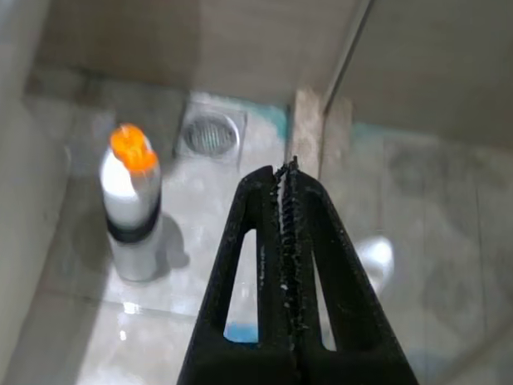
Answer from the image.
<question>What's the depth of the floor drain near column 210, row 134 in this frame?</question>
<answer>Approximately 825 mm.</answer>
<question>how wide would u say the floor drain near column 210, row 134 is</question>
<answer>I'd say 84 mm.</answer>
<question>I'd like to know the distance between the white bottle near column 129, row 163 and the floor drain near column 210, row 134.</question>
<answer>Estimated: 353 mm.</answer>
<question>What's the depth to the white bottle near column 129, row 163?</question>
<answer>Approximately 486 mm.</answer>
